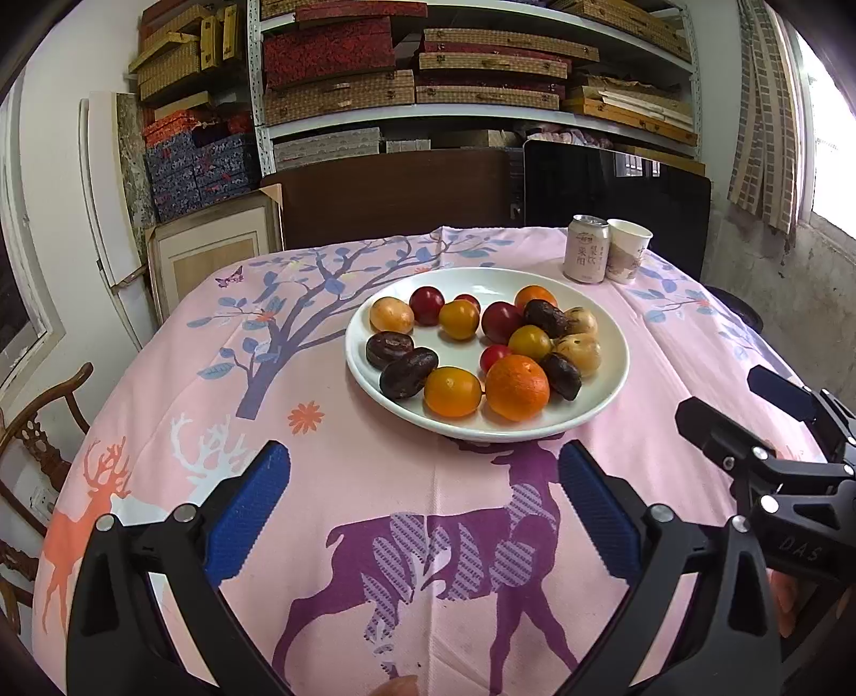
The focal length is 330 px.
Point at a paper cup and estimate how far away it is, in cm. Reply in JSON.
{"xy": [628, 237], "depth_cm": 37.5}
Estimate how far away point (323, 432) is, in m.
0.241
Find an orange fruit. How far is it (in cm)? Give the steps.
Position in the image: (515, 385)
Opposite edges: (493, 364), (539, 411)
Apparent size = sqrt((539 - 493)^2 + (411 - 364)^2) = 66 px
Actual size ≈ 4.5 cm
Depth = focal length * actual size / apparent size = 330 * 4.5 / 66 = 22.5 cm
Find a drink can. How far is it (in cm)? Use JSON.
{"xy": [587, 250], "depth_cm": 39.7}
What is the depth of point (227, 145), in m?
0.929
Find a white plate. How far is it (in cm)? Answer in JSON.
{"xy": [488, 284], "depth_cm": 38.4}
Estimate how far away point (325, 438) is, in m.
0.236
